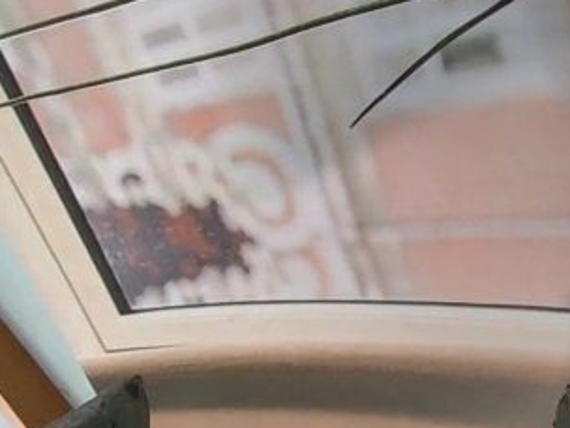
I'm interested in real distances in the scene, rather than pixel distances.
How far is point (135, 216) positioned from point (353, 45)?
0.296 ft

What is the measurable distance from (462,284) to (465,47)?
1.79 inches

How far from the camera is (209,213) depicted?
0.202m

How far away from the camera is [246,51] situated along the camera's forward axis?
6.88 inches

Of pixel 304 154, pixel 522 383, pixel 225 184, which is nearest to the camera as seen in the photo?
pixel 522 383

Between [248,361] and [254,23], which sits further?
[248,361]

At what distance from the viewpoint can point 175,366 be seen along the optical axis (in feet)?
0.775

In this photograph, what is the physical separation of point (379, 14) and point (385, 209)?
38 mm

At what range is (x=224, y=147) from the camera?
0.626ft

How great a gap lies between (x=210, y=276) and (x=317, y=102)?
0.208ft

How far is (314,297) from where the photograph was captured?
0.619 feet

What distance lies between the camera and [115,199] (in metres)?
0.223

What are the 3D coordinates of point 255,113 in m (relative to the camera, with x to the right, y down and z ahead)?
(-0.006, -0.021, 0.180)

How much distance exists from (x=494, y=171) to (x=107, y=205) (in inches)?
4.68

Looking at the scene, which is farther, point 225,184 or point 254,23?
point 225,184

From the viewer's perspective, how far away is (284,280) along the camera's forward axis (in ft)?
0.635

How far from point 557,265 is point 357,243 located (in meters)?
0.047

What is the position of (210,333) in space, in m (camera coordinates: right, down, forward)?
(-0.020, 0.032, 0.219)

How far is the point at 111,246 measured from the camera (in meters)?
0.232

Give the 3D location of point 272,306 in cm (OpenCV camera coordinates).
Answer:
(-0.3, 2.3, 20.0)

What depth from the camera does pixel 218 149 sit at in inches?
7.56

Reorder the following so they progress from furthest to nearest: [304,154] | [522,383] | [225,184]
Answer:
[225,184] > [304,154] > [522,383]
